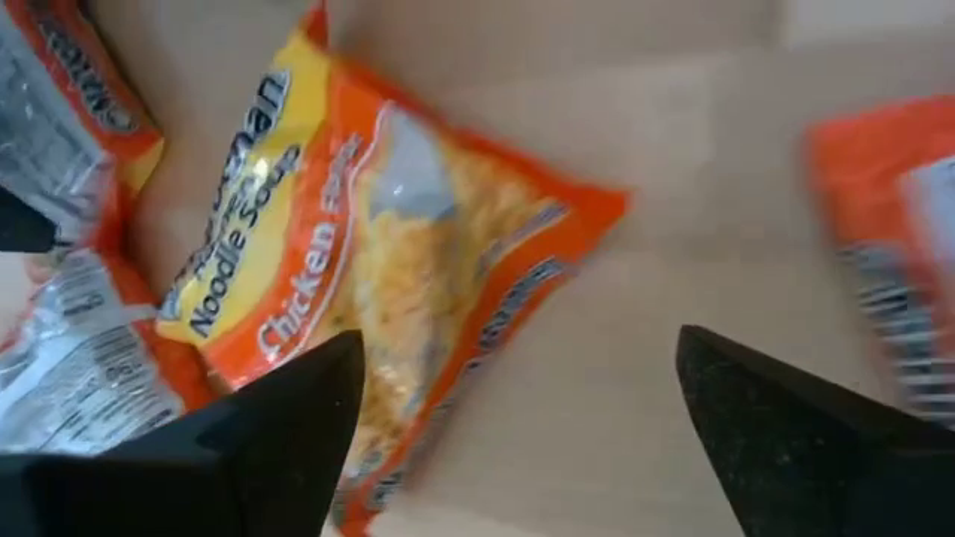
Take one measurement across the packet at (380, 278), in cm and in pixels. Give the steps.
Real span: about 10.8 cm
Edge pixels: (228, 155), (482, 361)
Span in the image = sqrt((482 - 228)^2 + (361 - 155)^2) = 327 px
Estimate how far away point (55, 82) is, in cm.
19.5
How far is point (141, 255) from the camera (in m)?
0.24
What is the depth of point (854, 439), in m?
0.06
